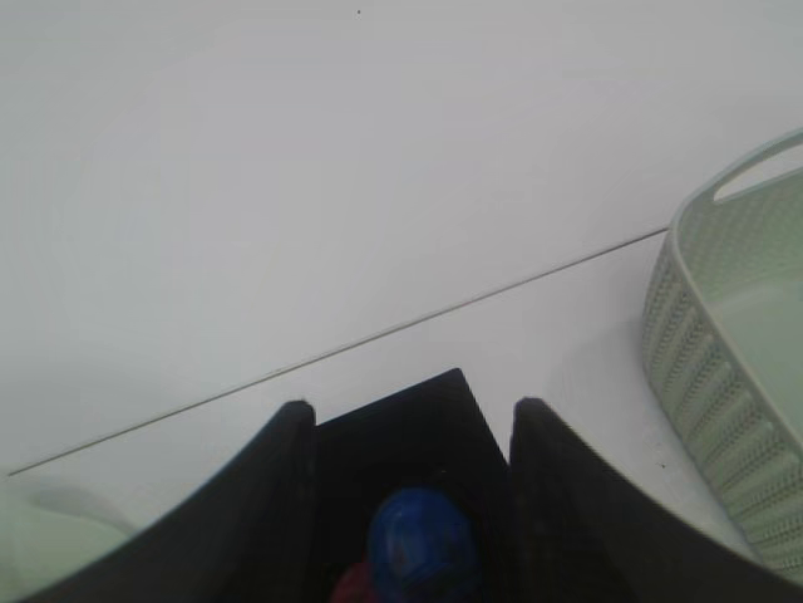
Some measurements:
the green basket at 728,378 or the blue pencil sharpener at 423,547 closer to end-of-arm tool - the blue pencil sharpener
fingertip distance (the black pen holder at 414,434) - 8.4 cm
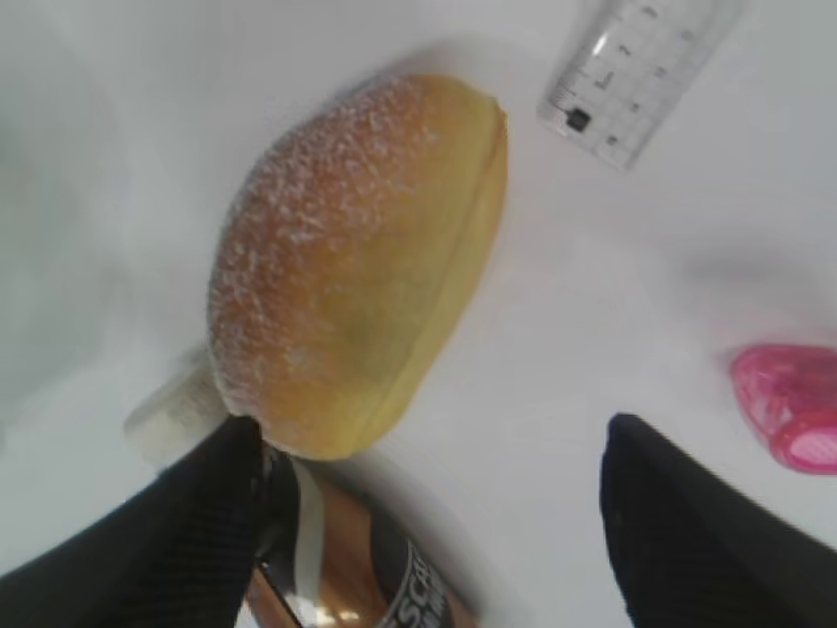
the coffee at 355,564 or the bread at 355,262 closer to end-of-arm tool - the bread
